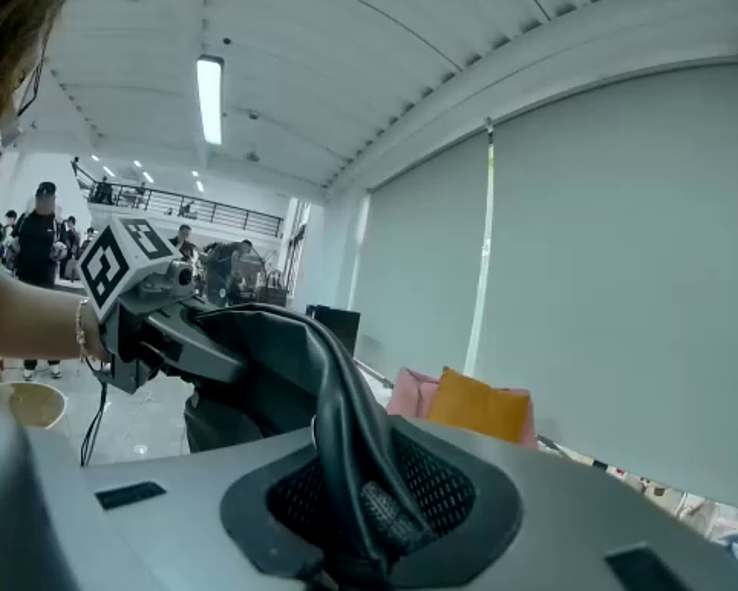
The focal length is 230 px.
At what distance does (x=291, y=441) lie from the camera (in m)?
0.08

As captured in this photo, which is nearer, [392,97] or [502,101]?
[502,101]

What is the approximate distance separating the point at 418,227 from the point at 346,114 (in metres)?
1.28

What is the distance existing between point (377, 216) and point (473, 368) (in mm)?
1825

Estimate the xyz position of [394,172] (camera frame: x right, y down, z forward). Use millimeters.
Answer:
(246, -1237, 2169)

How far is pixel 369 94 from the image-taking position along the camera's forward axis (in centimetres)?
157.5

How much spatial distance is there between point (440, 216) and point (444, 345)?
3.076 feet

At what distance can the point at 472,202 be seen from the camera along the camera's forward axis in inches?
55.22

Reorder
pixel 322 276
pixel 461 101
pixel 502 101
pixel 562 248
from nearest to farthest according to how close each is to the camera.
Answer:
pixel 562 248 < pixel 502 101 < pixel 461 101 < pixel 322 276

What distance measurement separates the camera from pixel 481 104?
3.981ft

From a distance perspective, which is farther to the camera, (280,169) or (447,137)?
(280,169)

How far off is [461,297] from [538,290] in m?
0.48

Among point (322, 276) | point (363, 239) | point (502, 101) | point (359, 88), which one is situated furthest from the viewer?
point (322, 276)

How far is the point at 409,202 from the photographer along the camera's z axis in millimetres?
1979

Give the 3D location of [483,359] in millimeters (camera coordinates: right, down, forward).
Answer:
(645, 359, 1203)

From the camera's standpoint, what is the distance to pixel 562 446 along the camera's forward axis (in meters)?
0.72

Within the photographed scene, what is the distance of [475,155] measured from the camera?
4.614 ft

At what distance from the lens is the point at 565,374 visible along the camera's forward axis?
2.638 ft

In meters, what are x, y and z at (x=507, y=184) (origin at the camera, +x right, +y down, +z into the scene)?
(0.822, -0.672, 1.190)

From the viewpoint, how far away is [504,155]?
1.22 m

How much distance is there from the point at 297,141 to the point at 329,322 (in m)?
2.11

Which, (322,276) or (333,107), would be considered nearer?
(333,107)

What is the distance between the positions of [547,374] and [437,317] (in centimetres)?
77.9
